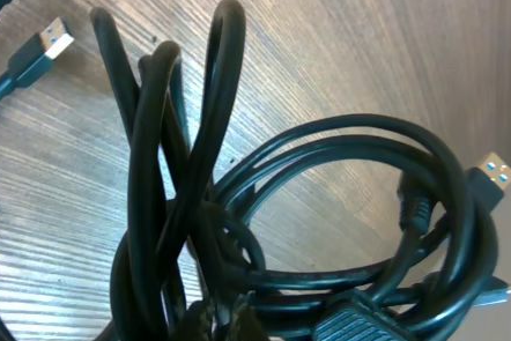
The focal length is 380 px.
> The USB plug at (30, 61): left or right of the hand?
left
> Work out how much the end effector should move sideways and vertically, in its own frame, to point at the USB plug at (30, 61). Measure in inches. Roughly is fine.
3 left and 2 up
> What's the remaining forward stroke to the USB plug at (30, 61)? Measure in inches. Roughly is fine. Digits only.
4
